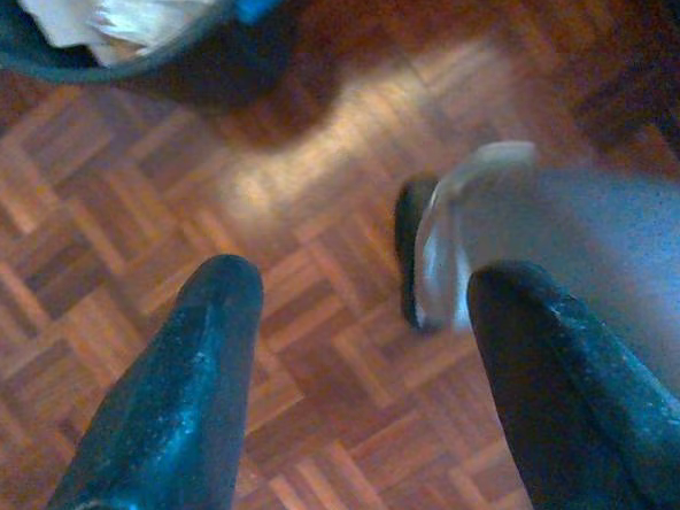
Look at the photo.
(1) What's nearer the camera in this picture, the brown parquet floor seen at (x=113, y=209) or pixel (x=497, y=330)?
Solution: Pixel (x=497, y=330), by the look of it.
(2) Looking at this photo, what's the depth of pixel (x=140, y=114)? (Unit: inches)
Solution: Approximately 24.5 in.
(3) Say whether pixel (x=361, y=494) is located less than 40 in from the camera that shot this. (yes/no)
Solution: yes
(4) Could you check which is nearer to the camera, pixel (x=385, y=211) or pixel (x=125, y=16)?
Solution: Pixel (x=125, y=16) is in front.
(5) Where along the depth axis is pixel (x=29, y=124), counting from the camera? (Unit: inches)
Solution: About 24.8 in from the camera.
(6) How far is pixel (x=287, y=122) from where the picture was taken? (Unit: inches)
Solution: Depth: 24.1 in.
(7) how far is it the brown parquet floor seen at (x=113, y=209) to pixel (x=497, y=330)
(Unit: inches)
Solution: I get 25.9 in.
